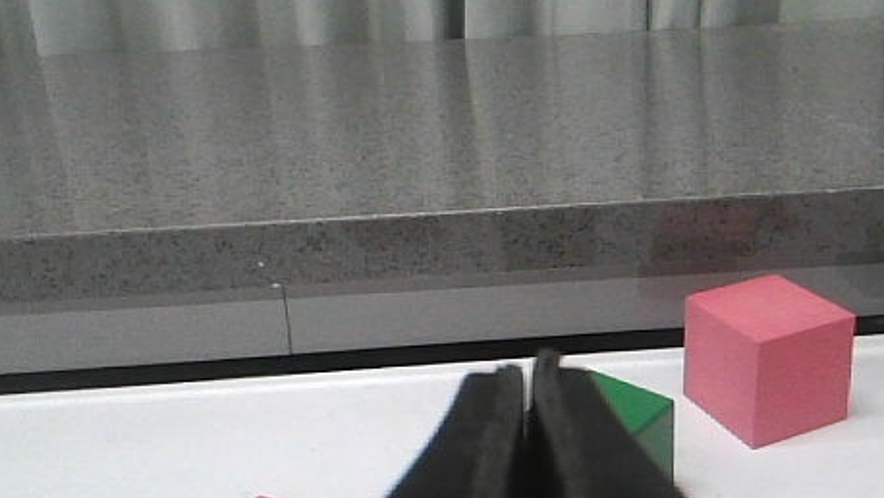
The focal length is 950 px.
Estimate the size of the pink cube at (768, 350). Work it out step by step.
Real span ~ 9.1 cm
Opposite edges: (766, 443), (771, 275)
Apparent span = sqrt((771 - 766)**2 + (443 - 275)**2) = 168 px
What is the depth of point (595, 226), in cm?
54.1
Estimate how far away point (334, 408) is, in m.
0.53
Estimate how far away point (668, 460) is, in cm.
43.6
